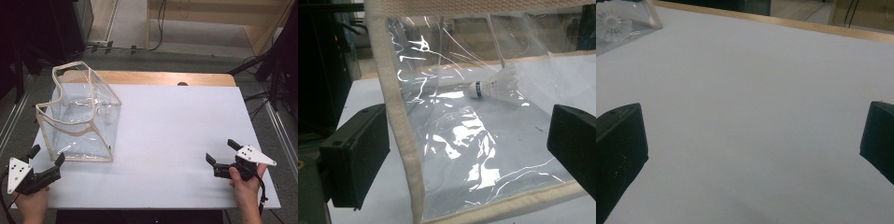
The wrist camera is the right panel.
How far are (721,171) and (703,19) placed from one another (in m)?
0.372

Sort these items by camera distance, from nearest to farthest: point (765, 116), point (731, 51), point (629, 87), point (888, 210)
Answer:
point (888, 210)
point (765, 116)
point (629, 87)
point (731, 51)

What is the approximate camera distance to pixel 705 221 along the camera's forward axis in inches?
5.75

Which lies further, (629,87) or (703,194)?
(629,87)

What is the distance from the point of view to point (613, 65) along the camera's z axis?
310 mm

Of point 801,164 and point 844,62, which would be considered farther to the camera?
point 844,62

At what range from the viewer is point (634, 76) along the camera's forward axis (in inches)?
11.32

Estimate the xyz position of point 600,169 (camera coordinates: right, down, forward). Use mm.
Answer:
(-40, 16, 59)

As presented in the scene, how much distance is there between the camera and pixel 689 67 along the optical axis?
11.89 inches

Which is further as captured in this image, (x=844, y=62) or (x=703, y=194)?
(x=844, y=62)

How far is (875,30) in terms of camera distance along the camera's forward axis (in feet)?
4.275

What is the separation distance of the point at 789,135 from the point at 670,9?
0.456 metres

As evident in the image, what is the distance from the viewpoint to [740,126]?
214 millimetres

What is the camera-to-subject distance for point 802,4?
2847 millimetres

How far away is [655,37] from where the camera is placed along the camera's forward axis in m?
0.385

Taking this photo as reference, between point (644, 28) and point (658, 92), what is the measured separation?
0.718 ft

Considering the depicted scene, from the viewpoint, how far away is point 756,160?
0.183 metres

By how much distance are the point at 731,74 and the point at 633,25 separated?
0.869 ft

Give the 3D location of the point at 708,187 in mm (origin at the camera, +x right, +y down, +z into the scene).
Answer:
(-28, 58, 165)

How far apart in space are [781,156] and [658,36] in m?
0.323

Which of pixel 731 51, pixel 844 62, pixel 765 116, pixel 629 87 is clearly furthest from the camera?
pixel 731 51

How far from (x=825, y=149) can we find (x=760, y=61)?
0.165 meters

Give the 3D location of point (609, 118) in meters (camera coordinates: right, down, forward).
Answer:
(-0.045, 0.002, 0.070)
